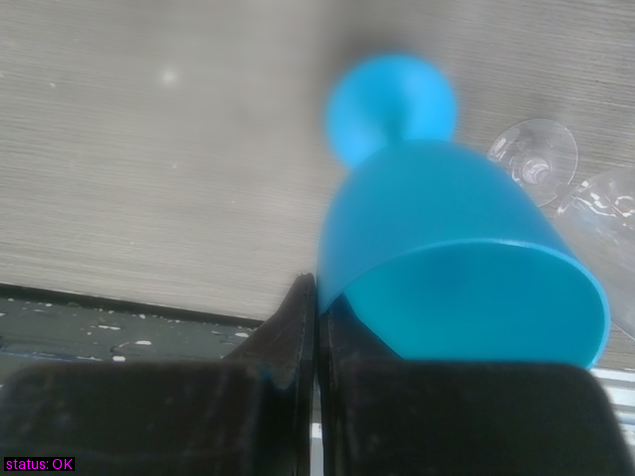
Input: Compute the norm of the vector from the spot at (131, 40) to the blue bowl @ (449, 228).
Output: 26.9 cm
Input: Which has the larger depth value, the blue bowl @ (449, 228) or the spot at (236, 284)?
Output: the spot at (236, 284)
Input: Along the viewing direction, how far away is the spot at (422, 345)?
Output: 14.7 cm
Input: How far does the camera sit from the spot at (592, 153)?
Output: 30.2 cm
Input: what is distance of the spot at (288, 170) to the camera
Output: 31.7 cm
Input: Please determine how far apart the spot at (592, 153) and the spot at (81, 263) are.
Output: 40.6 cm
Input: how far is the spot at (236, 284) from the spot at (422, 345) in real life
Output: 23.8 cm
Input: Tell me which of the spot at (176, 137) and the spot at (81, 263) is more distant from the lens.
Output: the spot at (81, 263)
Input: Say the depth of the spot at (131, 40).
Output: 28.2 cm
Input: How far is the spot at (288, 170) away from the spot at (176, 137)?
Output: 8.3 cm
